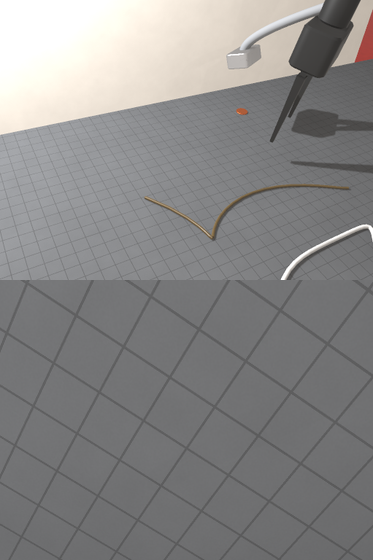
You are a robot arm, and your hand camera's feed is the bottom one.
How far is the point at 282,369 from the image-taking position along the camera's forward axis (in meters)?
0.116

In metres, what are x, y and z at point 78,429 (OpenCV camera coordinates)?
(-0.039, 0.004, 0.130)

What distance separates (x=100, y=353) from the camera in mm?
123

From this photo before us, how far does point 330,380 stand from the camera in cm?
11.5

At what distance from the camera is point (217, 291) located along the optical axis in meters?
0.113

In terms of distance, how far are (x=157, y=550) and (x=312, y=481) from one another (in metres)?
0.065

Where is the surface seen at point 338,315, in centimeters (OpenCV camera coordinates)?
(4.5, -3.1, 11.1)

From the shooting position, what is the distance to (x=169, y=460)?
129 mm

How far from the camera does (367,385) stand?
0.114 metres

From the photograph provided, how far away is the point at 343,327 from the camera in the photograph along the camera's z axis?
0.111 meters

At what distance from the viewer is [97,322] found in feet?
0.394

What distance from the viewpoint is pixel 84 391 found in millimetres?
127

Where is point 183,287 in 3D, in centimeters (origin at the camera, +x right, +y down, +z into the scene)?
(-0.1, -4.0, 11.4)
